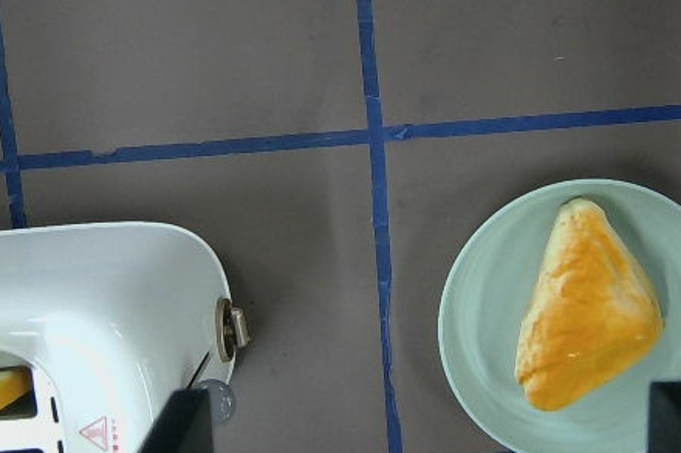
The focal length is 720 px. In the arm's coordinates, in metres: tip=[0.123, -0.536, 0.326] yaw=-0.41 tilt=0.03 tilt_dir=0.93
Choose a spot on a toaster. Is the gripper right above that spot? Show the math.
Toaster: at (118, 317)
Where the gripper would land: (387, 194)
Error right in the image ≈ -0.134 m
Error up in the image ≈ -0.035 m
Image right, in the arm's axes = (cos(yaw), sin(yaw)) = (cos(-0.41), sin(-0.41)) = (0.917, -0.399)
Image up, in the arm's axes = (-sin(yaw), cos(yaw)) = (0.399, 0.917)
Move = error right × image right + error up × image up = -0.134 × (0.917, -0.399) + (-0.035) × (0.399, 0.917) = (-0.137, 0.021) m
Target = tip + move = (0.123, -0.536) + (-0.137, 0.021) = (-0.014, -0.515) m
Distance to move = √((-0.137)² + 0.021²) = 0.139 m
Lined up (within 0.02 m)? 0.139 ≥ 0.02, so no
